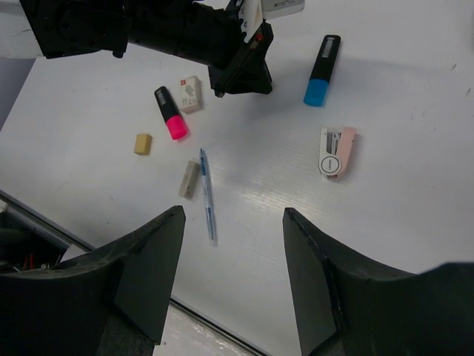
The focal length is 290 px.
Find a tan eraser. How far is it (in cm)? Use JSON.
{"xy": [144, 139], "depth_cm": 47.5}
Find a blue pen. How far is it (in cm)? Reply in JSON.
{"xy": [204, 168], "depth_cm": 42.9}
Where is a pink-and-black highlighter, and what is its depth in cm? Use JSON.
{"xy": [176, 126], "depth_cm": 45.3}
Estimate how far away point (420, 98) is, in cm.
35.0
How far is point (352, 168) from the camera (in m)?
0.359
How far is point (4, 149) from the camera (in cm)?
62.4
